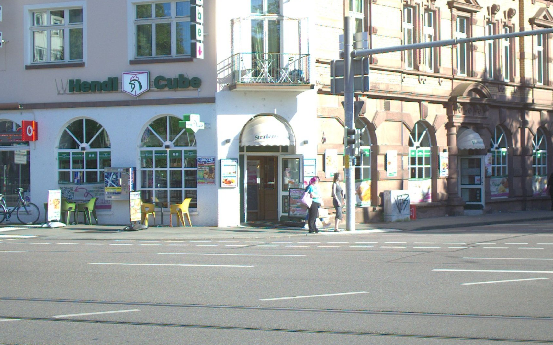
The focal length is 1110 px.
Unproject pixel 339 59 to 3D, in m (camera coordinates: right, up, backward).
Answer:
(1.99, 3.53, -34.84)

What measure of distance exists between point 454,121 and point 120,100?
12.9 metres

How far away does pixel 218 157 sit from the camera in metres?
33.7

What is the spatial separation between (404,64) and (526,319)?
90.2 feet

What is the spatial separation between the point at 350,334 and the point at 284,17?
2473 cm

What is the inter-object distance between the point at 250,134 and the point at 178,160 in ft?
8.15

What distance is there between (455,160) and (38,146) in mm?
15082

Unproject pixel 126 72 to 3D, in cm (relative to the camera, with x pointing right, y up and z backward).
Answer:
(-472, 313, -3489)

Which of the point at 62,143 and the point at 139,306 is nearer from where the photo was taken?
the point at 139,306

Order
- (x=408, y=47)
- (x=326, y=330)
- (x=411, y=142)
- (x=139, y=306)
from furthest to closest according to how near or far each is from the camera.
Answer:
1. (x=411, y=142)
2. (x=408, y=47)
3. (x=139, y=306)
4. (x=326, y=330)

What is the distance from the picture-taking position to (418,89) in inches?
1539

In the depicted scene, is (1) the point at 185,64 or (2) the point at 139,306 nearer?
(2) the point at 139,306

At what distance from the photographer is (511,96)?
4455 cm

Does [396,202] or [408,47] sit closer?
[408,47]

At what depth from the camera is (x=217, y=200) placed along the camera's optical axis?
1329 inches

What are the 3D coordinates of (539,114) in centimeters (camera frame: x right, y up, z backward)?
(1094, 241, -4608)

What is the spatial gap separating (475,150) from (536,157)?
413cm

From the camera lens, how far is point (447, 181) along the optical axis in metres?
40.7

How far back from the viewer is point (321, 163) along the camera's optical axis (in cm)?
3401

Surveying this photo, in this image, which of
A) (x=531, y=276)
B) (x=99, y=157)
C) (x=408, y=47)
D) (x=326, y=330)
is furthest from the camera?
(x=99, y=157)

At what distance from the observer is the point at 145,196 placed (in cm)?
3223

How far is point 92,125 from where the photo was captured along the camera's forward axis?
3717 cm

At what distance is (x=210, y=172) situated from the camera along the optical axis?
33812 millimetres
